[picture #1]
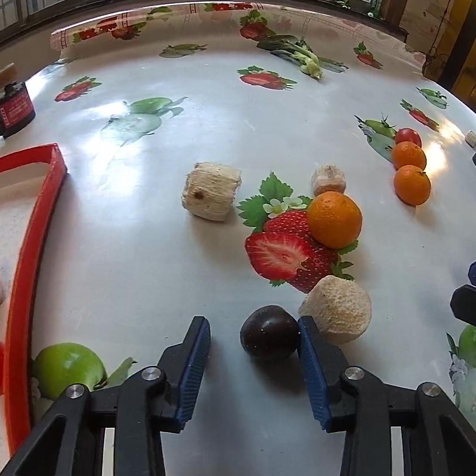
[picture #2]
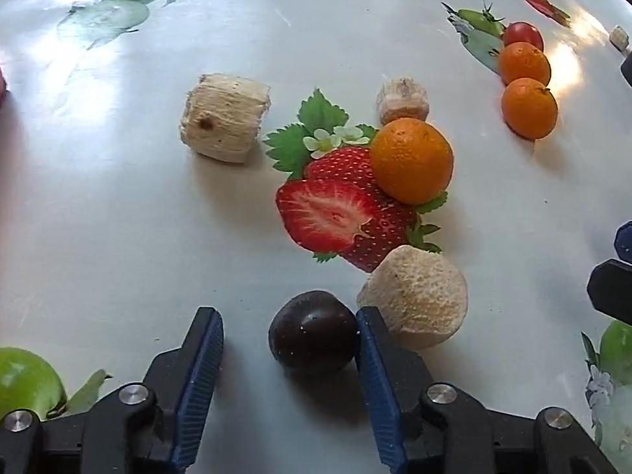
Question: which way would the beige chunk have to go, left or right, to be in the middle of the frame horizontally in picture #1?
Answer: left

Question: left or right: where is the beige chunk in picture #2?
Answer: right

